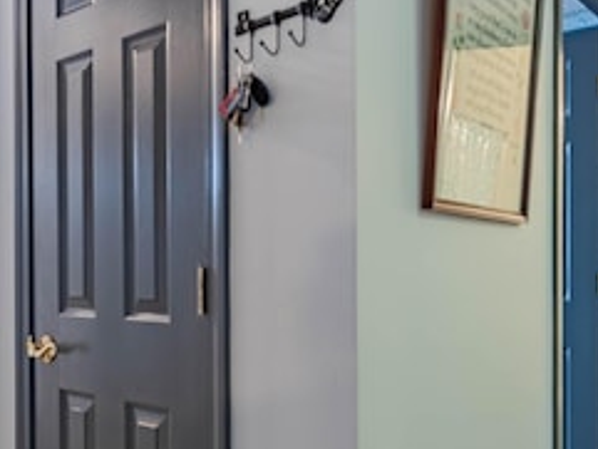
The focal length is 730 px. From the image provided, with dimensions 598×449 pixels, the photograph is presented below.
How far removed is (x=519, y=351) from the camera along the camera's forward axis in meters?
1.87

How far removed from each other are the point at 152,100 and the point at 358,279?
0.68 m

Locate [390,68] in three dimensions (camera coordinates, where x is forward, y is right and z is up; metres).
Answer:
(1.39, 0.16, 0.28)

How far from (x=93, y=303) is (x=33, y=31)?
768mm

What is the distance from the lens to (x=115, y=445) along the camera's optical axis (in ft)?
5.44

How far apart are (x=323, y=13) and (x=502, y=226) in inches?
29.9

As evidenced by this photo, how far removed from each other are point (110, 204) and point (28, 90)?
480 millimetres

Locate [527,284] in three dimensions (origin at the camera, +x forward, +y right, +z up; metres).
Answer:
(1.94, 0.58, -0.16)

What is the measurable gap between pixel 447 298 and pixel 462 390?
0.69ft

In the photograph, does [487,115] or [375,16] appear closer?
[375,16]

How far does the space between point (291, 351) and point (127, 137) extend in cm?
68

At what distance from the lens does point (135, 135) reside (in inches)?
66.1

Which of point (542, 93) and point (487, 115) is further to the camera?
point (542, 93)

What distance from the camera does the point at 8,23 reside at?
2.03 meters

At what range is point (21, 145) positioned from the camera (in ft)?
6.40

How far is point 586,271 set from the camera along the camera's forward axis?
2950 mm

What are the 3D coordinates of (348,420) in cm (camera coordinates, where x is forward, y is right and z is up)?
(126, 8, -34)

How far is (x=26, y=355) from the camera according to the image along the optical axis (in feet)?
6.24

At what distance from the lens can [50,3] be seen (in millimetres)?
1909

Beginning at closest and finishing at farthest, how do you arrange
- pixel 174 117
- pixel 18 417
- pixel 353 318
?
pixel 353 318
pixel 174 117
pixel 18 417

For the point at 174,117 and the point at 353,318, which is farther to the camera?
the point at 174,117

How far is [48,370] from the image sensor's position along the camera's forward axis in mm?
1835

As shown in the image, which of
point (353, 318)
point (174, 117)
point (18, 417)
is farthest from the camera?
point (18, 417)
